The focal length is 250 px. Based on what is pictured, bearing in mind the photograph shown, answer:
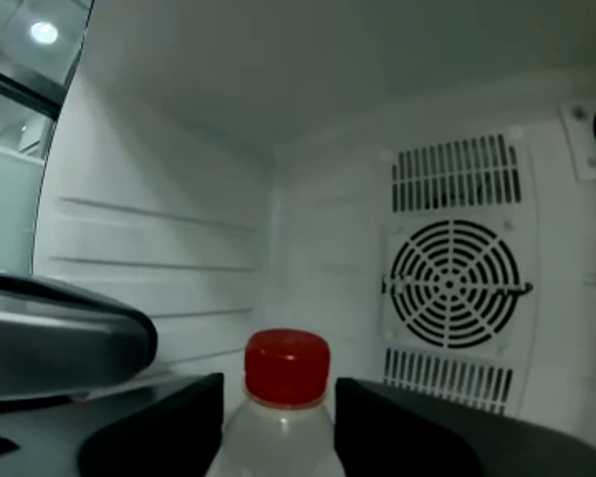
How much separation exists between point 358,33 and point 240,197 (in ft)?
0.560

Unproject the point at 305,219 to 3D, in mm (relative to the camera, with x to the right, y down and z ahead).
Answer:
(7, -18, 239)

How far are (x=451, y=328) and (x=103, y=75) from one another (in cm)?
30.3

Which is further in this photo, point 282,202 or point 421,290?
point 282,202

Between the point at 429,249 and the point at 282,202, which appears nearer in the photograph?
the point at 429,249

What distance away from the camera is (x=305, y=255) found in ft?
0.764

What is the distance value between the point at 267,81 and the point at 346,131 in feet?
0.269

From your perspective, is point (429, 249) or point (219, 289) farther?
point (219, 289)

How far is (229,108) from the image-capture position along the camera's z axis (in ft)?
0.639

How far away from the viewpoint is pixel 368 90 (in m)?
0.166

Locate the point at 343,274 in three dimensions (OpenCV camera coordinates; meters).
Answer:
(0.038, 0.029, 0.204)

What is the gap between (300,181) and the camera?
0.249 m

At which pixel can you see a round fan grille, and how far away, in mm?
(456, 282), 140 mm

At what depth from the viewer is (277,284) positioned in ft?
0.824

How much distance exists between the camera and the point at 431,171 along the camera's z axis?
0.168 metres

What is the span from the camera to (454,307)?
139mm

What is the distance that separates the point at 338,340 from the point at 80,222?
21.7 cm

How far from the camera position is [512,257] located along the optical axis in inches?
4.84

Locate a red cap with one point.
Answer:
[287,370]
